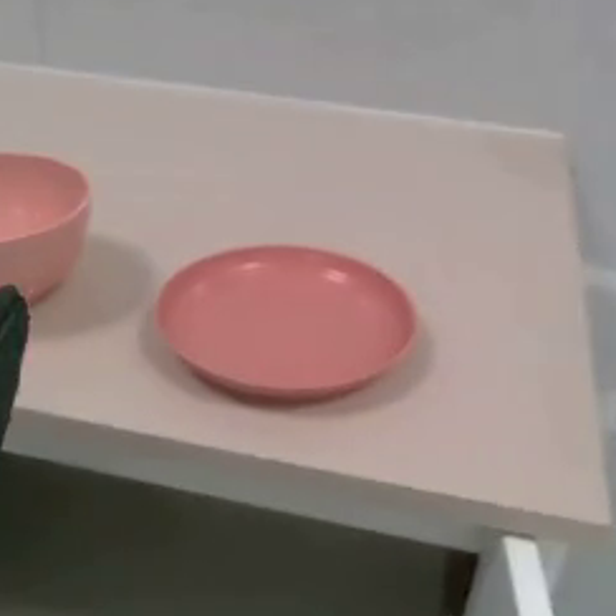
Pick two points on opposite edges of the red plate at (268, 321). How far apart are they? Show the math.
Actual span ~ 16.2 cm
Edges: (160, 321), (415, 321)
Span in the image = 415 - 160 = 255 px
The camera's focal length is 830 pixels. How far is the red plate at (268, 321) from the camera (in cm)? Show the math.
Depth = focal length * actual span / span in the image = 830 * 16.2 / 255 = 52.7 cm
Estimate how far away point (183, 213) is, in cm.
66.9
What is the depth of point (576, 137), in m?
0.88
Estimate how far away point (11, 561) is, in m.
0.81
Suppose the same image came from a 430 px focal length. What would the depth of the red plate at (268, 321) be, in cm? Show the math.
Depth = focal length * actual span / span in the image = 430 * 16.2 / 255 = 27.3 cm
